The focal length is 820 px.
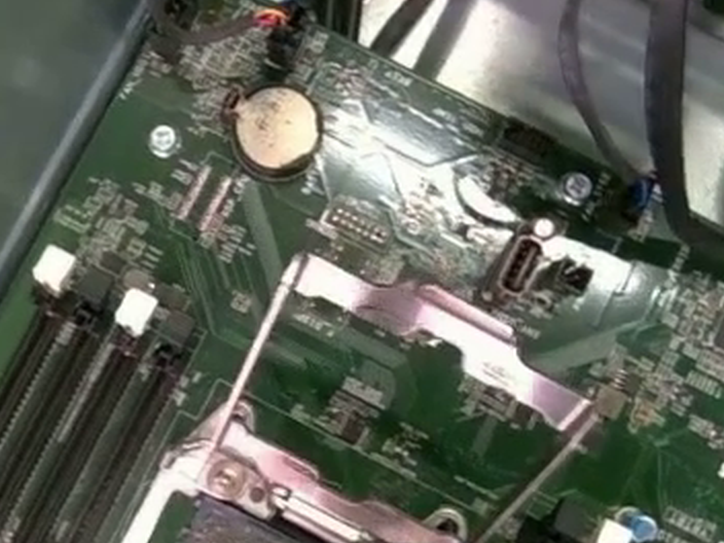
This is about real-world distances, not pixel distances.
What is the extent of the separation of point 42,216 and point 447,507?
0.389ft

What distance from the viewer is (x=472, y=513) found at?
0.627 feet

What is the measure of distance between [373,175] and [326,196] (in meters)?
0.013

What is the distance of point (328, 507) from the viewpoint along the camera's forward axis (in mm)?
182

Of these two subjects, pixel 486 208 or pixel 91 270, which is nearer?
pixel 91 270

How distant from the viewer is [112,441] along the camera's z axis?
0.605 ft

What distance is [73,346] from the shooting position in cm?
18.3

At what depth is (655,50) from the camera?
0.153 m

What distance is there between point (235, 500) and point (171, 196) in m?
0.074

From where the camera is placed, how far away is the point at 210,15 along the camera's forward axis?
20.4cm

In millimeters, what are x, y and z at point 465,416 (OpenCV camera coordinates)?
(24, 35, 195)

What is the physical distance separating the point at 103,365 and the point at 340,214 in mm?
67

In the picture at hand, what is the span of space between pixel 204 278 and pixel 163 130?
0.037 meters

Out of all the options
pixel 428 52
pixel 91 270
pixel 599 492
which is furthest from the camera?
pixel 428 52

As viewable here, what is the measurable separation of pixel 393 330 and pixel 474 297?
2.1cm

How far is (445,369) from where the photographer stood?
196 mm

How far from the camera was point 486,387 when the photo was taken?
19.6 centimetres

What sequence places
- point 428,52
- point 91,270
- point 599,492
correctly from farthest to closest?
point 428,52, point 599,492, point 91,270

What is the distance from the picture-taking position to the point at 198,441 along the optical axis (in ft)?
0.604

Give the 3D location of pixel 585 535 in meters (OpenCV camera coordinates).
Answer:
(0.048, 0.057, 0.177)

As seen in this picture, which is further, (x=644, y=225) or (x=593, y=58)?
(x=593, y=58)

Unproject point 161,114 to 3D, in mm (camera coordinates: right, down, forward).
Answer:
(-49, -38, 200)
